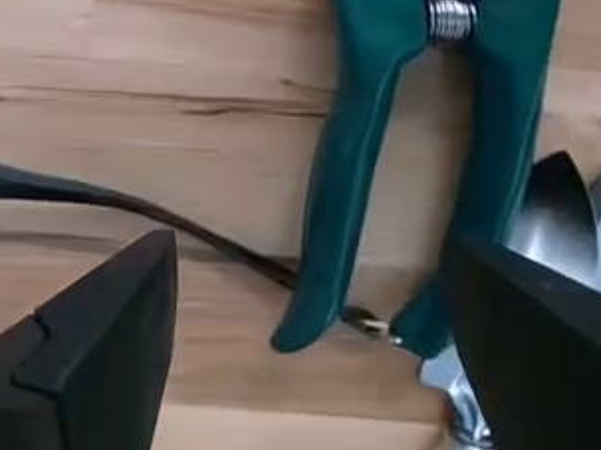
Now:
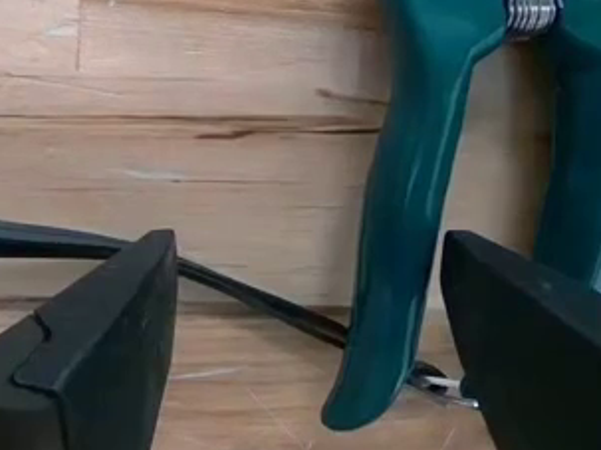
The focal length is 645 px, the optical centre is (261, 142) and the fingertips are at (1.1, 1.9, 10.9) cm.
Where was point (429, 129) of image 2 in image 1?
[362, 117]
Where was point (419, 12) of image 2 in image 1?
[357, 22]
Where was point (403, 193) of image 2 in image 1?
[339, 168]
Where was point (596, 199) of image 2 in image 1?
[500, 181]
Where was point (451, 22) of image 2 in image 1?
[382, 31]
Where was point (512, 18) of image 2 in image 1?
[433, 30]
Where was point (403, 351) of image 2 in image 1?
[333, 293]
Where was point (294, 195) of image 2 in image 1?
[257, 164]
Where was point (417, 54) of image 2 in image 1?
[354, 55]
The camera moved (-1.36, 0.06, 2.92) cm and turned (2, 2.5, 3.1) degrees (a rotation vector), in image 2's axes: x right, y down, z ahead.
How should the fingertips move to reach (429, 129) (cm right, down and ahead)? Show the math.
In image 1: (362, 117)
Lens distortion: small
With the camera's turn undone = (362, 117) rotated by (-2, -2.5, -3.1) degrees = (332, 135)
Shift in x = 332 − 429 = -97 px
Pixels from centre = 332 − 261 = 71 px
Depth = (focal length × move right − pixels from centre × move ahead) ÷ shift = (645 × (-1.36) − 71 × 2.92) ÷ (-97) = (-877.2 − 207.32) ÷ (-97) = -1084.52 ÷ (-97) = 11.2 cm
Right of the camera = (x − centre x) × depth ÷ focal length = (429 − 261) × 11.2 ÷ 645 = 2.9 cm
Down from the camera = (y − centre y) × depth ÷ focal length = (129 − 142) × 11.2 ÷ 645 = -0.2 cm
Offset = (right, down, depth) − fingertips = (2.9, -0.2, 11.2) − (1.1, 1.9, 10.9) = (1.8, -2.1, 0.3) cm
Between the fingers? no
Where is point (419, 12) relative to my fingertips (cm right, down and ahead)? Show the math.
In image 1: (357, 22)
Lens distortion: small
With the camera's turn undone = (357, 22) rotated by (-2, -2.5, -3.1) degrees = (322, 42)
Shift in x = 322 − 419 = -97 px
Pixels from centre = 322 − 261 = 61 px
Depth = (focal length × move right − pixels from centre × move ahead) ÷ shift = (645 × (-1.36) − 61 × 2.92) ÷ (-97) = (-877.2 − 178.12) ÷ (-97) = -1055.32 ÷ (-97) = 10.9 cm
Right of the camera = (x − centre x) × depth ÷ focal length = (419 − 261) × 10.9 ÷ 645 = 2.7 cm
Down from the camera = (y − centre y) × depth ÷ focal length = (12 − 142) × 10.9 ÷ 645 = -2.2 cm
Offset = (right, down, depth) − fingertips = (2.7, -2.2, 10.9) − (1.1, 1.9, 10.9) = (1.6, -4.1, 0.0) cm
Between the fingers? no
